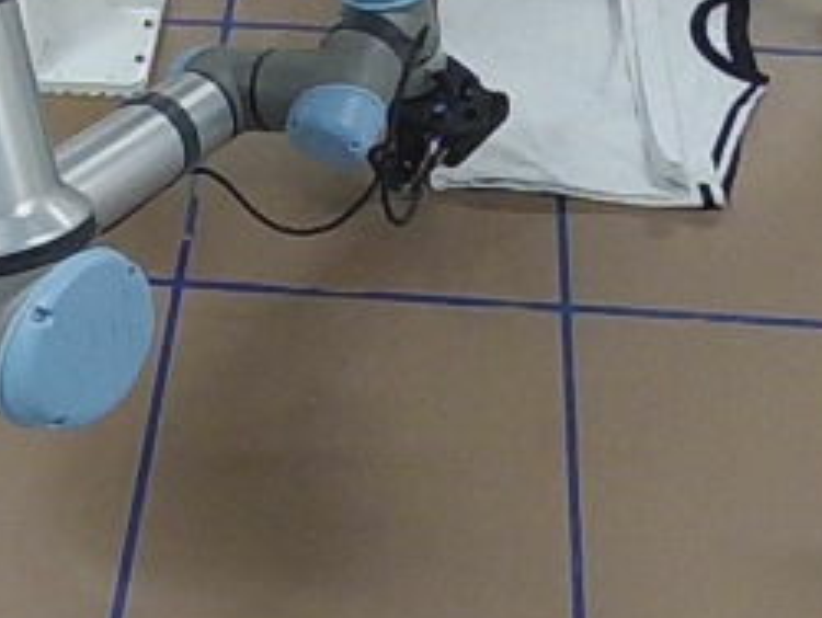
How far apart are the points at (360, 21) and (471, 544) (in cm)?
47.0
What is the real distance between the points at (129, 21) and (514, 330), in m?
0.613
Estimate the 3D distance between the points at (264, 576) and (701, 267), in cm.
56.6
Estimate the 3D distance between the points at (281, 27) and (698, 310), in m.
0.609
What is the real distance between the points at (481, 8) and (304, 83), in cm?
52.8
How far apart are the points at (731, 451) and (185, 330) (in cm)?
54.3
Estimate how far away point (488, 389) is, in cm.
118.6
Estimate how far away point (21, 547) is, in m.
1.085
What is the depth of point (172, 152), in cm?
101.3
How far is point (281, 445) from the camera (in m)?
1.147
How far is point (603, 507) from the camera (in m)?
1.114
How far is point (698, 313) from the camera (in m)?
1.237
